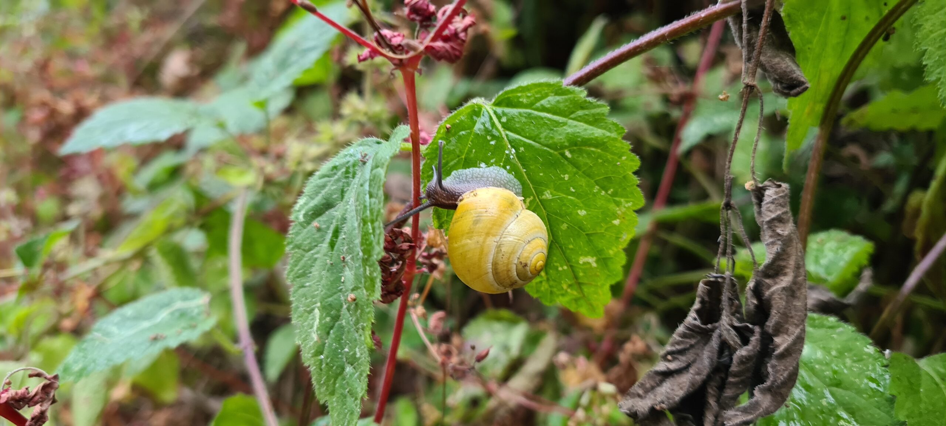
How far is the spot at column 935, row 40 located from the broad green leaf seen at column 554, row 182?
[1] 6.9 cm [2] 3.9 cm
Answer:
1
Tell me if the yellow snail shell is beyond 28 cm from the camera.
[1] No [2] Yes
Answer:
1
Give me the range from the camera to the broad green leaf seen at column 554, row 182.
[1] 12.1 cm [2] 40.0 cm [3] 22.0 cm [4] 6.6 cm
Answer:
1
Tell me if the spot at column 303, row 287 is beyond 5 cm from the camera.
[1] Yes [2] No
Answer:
1
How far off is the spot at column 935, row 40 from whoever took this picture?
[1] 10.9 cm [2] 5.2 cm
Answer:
1
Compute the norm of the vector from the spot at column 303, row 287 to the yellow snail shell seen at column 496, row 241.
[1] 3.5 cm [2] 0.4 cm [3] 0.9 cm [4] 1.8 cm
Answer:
1
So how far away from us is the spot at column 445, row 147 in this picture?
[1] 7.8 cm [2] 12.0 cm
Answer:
2
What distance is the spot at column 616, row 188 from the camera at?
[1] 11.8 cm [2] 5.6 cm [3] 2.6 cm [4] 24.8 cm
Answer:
1
